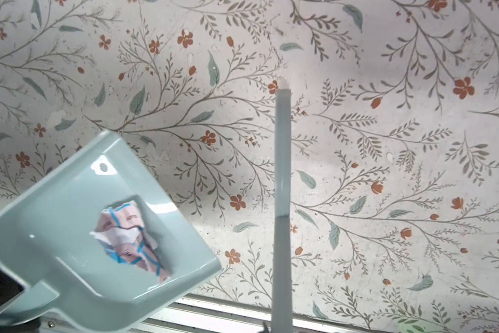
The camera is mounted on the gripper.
Would swinging the camera left bring the pale blue-grey dustpan closer to the middle of the image?
(A) no
(B) yes
=> B
If this photo were rotated 180 degrees, would the pale blue-grey dustpan end up left of centre?
(A) no
(B) yes
=> A
